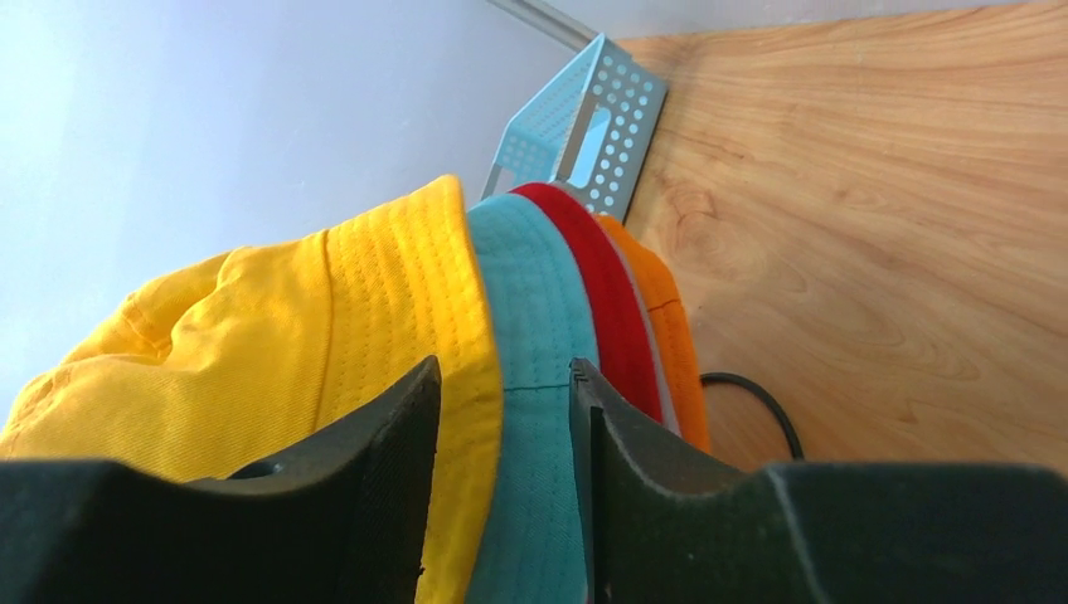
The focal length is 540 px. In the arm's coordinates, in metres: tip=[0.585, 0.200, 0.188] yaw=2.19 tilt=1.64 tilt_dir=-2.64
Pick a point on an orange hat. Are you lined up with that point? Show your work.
Orange hat: at (654, 277)
Where the gripper would land, going straight down: (507, 369)
Offset right in the picture ≈ 0.014 m
Offset up in the picture ≈ 0.058 m
Picture right, in the arm's axes = (cos(yaw), sin(yaw)) = (cos(2.19), sin(2.19)) = (-0.580, 0.814)
Picture up, in the arm's axes = (-sin(yaw), cos(yaw)) = (-0.814, -0.580)
Move = offset right × picture right + offset up × picture up = 0.014 × (-0.580, 0.814) + 0.058 × (-0.814, -0.580) = (-0.055, -0.022) m
Target = tip + move = (0.585, 0.200) + (-0.055, -0.022) = (0.530, 0.178) m
Distance to move = √((-0.055)² + (-0.022)²) = 0.059 m
Lined up (within 0.02 m)? 0.059 ≥ 0.02, so no
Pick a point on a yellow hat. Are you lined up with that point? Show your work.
Yellow hat: at (265, 339)
Where the gripper would land, going straight down: (507, 369)
Offset right in the picture ≈ -0.040 m
Offset up in the picture ≈ 0.014 m
Picture right, in the arm's axes = (cos(yaw), sin(yaw)) = (cos(2.19), sin(2.19)) = (-0.580, 0.814)
Picture up, in the arm's axes = (-sin(yaw), cos(yaw)) = (-0.814, -0.580)
Move = offset right × picture right + offset up × picture up = -0.040 × (-0.580, 0.814) + 0.014 × (-0.814, -0.580) = (0.012, -0.041) m
Target = tip + move = (0.585, 0.200) + (0.012, -0.041) = (0.597, 0.159) m
Distance to move = √(0.012² + (-0.041)²) = 0.043 m
Lined up (within 0.02 m)? 0.043 ≥ 0.02, so no
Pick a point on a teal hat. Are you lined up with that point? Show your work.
Teal hat: at (532, 563)
Where the gripper would land, going straight down: (507, 369)
Offset right in the picture ≈ -0.020 m (measured parallel to the ground, though from here the point appears right of the landing spot)
Offset up in the picture ≈ -0.041 m
Picture right, in the arm's axes = (cos(yaw), sin(yaw)) = (cos(2.19), sin(2.19)) = (-0.580, 0.814)
Picture up, in the arm's axes = (-sin(yaw), cos(yaw)) = (-0.814, -0.580)
Move = offset right × picture right + offset up × picture up = -0.020 × (-0.580, 0.814) + (-0.041) × (-0.814, -0.580) = (0.045, 0.007) m
Target = tip + move = (0.585, 0.200) + (0.045, 0.007) = (0.630, 0.207) m
Distance to move = √(0.045² + 0.007²) = 0.046 m
Lined up (within 0.02 m)? 0.046 ≥ 0.02, so no
